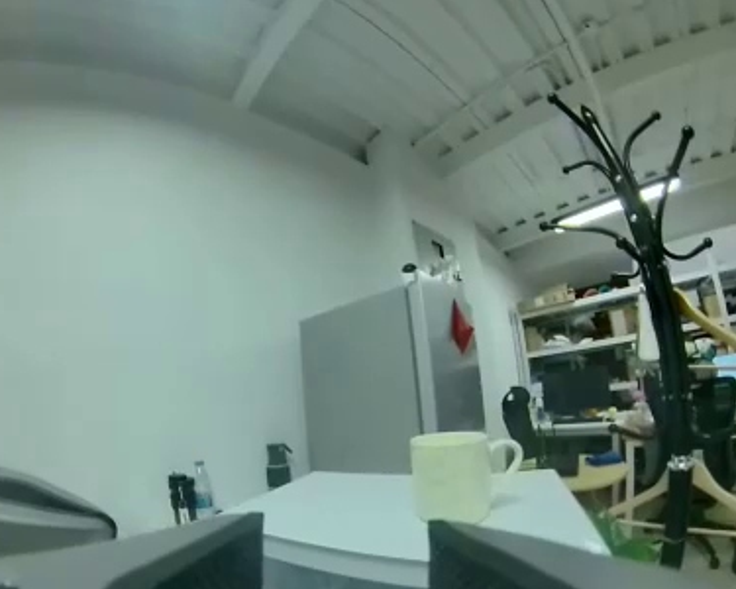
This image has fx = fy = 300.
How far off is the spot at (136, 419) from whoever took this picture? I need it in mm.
Looks like 716 millimetres.
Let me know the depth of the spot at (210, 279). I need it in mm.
Depth: 1071 millimetres.
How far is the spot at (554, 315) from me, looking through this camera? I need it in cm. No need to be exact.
Maybe 302 centimetres.
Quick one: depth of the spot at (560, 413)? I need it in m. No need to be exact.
Roughly 2.35 metres from the viewpoint.
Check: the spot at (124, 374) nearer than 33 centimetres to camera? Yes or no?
no
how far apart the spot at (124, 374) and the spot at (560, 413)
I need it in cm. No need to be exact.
The distance is about 316 centimetres.
